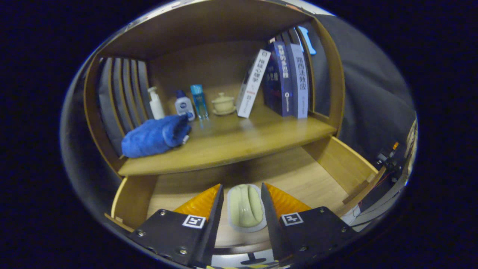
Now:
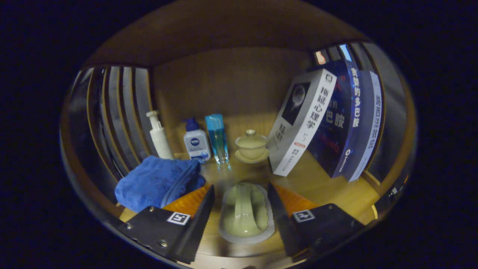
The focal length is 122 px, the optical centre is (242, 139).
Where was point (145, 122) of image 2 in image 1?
[146, 97]
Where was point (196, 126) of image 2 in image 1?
[184, 94]
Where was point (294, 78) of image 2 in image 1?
[250, 59]
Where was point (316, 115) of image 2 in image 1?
[258, 74]
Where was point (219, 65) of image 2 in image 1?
[198, 56]
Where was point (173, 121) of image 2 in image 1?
[165, 97]
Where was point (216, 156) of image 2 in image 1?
[198, 115]
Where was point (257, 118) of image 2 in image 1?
[226, 88]
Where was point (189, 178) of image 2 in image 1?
[181, 117]
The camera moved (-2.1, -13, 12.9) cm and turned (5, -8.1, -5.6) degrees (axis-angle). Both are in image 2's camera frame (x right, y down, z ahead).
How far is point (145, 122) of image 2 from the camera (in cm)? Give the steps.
In image 1: (146, 97)
Lens distortion: too large to triangulate
Estimated depth: about 26.8 cm
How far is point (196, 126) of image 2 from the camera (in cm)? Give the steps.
In image 1: (184, 94)
Lens distortion: too large to triangulate
Estimated depth: about 29.8 cm
